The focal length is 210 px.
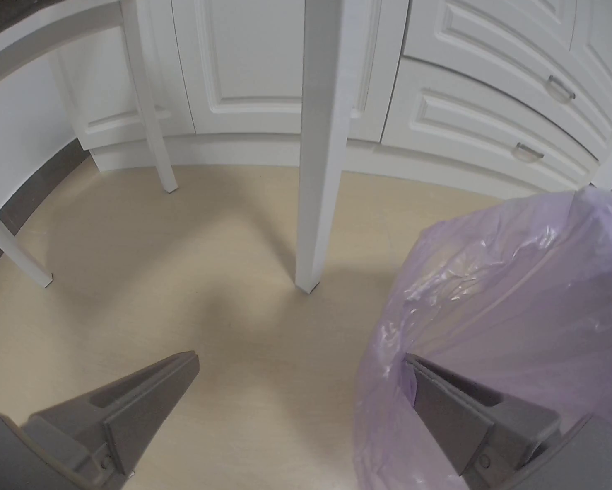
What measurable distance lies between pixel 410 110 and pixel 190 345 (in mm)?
536

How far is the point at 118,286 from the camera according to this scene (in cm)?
26.0

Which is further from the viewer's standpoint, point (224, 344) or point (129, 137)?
point (129, 137)

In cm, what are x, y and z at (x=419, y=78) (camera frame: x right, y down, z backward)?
(21.2, -30.4, -30.9)

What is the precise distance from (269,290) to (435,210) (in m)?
0.384

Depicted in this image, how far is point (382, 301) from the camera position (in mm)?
284

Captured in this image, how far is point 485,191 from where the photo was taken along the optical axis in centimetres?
48.3

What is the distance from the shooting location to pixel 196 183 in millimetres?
433

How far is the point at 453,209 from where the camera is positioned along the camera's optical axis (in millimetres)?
433

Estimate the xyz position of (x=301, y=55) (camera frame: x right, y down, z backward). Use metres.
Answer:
(-0.004, -0.328, -0.299)

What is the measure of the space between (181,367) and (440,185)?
1.996 ft

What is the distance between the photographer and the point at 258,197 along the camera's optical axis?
40.9 cm

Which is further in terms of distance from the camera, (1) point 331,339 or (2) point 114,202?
(2) point 114,202

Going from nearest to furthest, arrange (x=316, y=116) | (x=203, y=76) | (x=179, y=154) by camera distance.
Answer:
(x=316, y=116) < (x=203, y=76) < (x=179, y=154)

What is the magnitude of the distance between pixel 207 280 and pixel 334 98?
0.271m

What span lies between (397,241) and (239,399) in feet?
1.084

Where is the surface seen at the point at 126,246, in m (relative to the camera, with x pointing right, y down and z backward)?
(-0.322, 0.001, -0.310)

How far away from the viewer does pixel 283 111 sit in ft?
1.247

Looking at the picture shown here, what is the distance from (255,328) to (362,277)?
16.5 centimetres

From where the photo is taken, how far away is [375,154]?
0.448 metres

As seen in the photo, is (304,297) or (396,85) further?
(396,85)

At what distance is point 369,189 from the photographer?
0.451 m

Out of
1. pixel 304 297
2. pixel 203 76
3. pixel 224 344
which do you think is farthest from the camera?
pixel 203 76
